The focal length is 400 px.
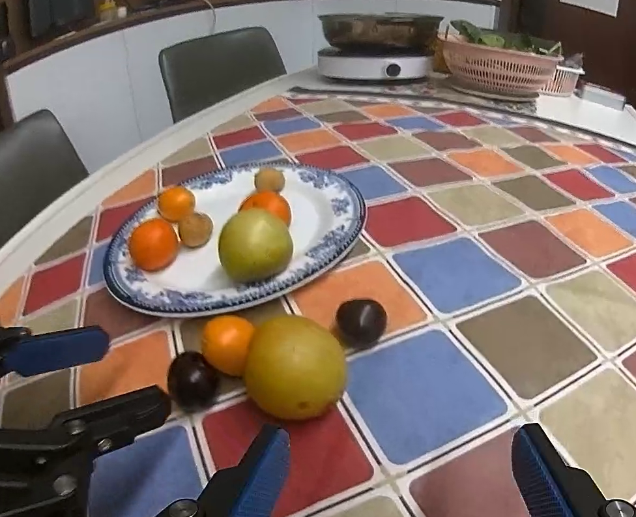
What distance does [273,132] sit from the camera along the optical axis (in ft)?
1.75

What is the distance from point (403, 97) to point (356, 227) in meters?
0.47

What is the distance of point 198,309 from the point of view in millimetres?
234

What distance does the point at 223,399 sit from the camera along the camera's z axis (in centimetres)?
19.8

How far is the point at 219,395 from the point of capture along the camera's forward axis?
0.657ft

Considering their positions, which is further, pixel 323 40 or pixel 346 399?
pixel 323 40

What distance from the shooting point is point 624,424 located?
0.495ft

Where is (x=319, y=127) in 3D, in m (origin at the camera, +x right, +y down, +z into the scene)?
(-0.003, -0.179, 0.533)

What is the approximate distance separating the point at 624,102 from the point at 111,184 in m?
1.06

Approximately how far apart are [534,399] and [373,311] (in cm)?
9.7

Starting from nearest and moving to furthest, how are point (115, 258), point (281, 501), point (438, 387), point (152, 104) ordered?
point (281, 501), point (438, 387), point (115, 258), point (152, 104)

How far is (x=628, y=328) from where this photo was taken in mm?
203

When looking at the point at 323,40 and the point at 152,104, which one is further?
the point at 323,40

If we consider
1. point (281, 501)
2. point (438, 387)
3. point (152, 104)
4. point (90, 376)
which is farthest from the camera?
point (152, 104)

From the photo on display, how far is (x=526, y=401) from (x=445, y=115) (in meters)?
0.49

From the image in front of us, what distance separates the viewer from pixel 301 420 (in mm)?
183

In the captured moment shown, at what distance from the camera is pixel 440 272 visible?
0.26 meters

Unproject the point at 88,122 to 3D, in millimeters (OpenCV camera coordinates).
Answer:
(-644, -389, 939)

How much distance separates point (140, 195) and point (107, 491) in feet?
1.09

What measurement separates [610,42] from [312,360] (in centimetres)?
242.4

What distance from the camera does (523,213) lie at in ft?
1.05

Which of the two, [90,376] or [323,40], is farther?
[323,40]

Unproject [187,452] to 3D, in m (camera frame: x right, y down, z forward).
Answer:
(-0.068, 0.091, 0.174)
